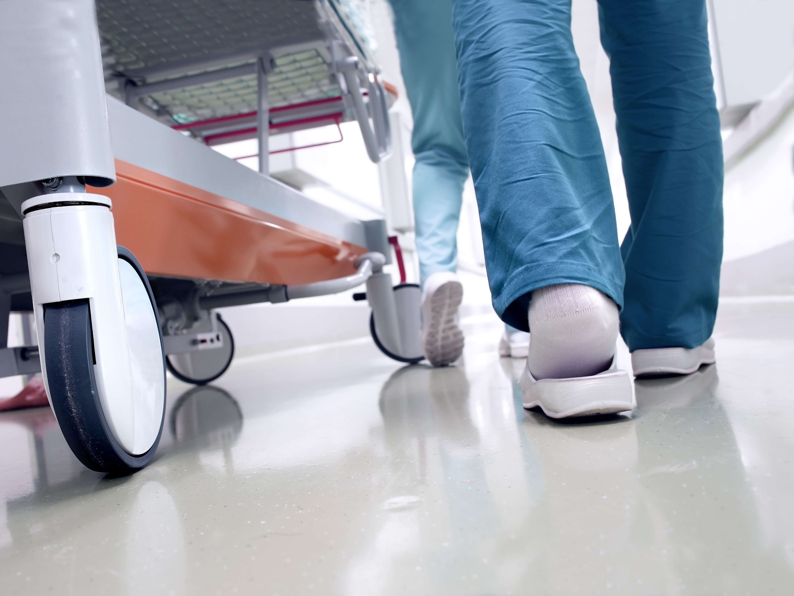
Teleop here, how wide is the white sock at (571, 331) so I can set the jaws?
8.3 cm
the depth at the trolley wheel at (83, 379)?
60.8 cm
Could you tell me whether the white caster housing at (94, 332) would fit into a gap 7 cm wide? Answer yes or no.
no
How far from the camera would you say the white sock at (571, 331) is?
67.7 cm
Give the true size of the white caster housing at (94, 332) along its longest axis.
21.6 cm
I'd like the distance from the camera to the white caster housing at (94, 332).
61.7 cm
